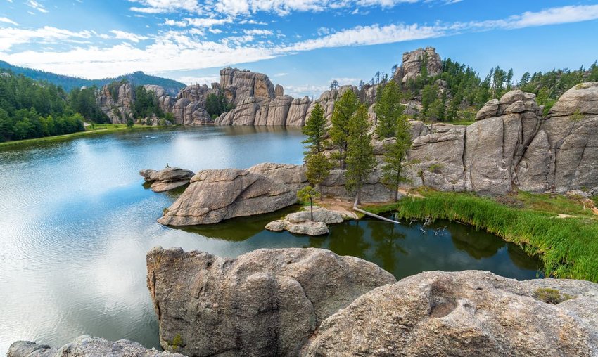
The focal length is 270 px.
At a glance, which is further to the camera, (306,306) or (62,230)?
(62,230)

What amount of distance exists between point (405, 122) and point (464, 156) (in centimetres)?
1371

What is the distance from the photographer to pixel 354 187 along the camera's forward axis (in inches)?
1511

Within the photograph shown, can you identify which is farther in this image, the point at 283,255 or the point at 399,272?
the point at 399,272

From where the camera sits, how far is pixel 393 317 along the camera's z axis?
707cm

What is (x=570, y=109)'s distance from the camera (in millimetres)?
36750

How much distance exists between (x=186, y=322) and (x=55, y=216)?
112 ft

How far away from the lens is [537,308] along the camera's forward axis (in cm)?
643

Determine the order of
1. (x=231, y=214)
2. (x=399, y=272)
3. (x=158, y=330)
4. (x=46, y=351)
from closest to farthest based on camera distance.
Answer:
1. (x=46, y=351)
2. (x=158, y=330)
3. (x=399, y=272)
4. (x=231, y=214)

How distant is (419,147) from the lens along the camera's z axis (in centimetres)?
4494

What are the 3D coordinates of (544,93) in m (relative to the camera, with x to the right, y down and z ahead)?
(63.50, -22.08, 68.88)

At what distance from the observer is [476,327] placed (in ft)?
19.8

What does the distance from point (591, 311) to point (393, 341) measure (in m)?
5.84

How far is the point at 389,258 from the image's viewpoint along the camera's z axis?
25.5m

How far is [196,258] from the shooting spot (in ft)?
44.0

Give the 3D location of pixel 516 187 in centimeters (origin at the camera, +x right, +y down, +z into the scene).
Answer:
(3054, 123, 3741)

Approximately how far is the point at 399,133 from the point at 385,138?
17.5 m

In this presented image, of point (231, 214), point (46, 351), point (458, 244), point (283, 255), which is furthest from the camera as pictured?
point (231, 214)

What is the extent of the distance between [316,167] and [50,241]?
31040 mm

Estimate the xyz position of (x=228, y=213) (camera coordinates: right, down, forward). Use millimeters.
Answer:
(-9006, 4526, 33969)

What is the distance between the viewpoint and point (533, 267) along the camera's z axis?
23.3 m

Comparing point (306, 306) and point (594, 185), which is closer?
point (306, 306)

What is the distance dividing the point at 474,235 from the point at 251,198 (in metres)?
26.5
